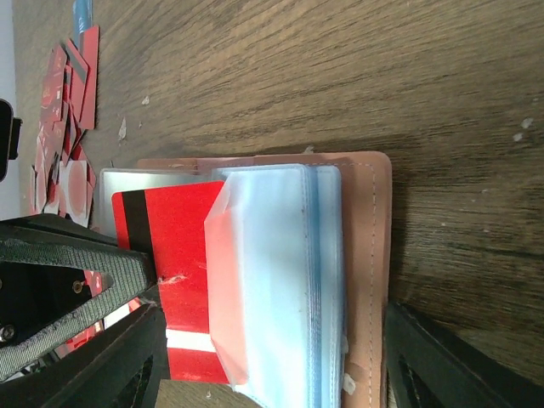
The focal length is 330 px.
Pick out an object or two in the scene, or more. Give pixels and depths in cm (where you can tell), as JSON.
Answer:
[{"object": "card holder", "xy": [370, 256], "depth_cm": 9.5}, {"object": "red card", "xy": [171, 246], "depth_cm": 13.9}, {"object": "cloudy clear pockets", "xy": [280, 272]}]

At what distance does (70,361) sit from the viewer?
0.06m

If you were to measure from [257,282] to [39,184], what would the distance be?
17.10 inches

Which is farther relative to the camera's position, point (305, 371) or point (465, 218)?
point (305, 371)

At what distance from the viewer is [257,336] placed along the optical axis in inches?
4.65

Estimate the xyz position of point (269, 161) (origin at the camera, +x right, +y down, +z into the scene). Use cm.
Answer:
(0.0, -1.7, 13.0)

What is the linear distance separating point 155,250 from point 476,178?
0.393 feet

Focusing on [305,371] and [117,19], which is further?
[117,19]

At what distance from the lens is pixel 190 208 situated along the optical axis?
0.438ft

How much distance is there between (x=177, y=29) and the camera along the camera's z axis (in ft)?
0.60

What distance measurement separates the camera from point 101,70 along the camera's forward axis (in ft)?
0.89

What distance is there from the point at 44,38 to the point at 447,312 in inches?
20.71

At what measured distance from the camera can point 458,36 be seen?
0.273ft

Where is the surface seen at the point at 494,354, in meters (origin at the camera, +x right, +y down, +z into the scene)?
(0.055, 0.037, 0.080)

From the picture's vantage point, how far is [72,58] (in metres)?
0.32

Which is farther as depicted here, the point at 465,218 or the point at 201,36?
the point at 201,36

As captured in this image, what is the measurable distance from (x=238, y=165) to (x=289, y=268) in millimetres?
56

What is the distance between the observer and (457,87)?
0.08 meters
